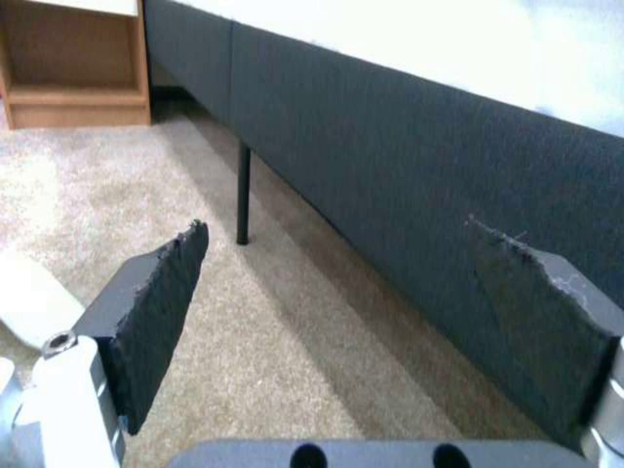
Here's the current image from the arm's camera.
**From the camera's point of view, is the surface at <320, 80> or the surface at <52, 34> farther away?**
My answer is the surface at <52, 34>.

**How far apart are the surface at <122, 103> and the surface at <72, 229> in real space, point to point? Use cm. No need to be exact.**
Roughly 60 cm in a straight line.

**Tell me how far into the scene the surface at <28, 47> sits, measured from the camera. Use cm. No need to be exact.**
About 113 cm.

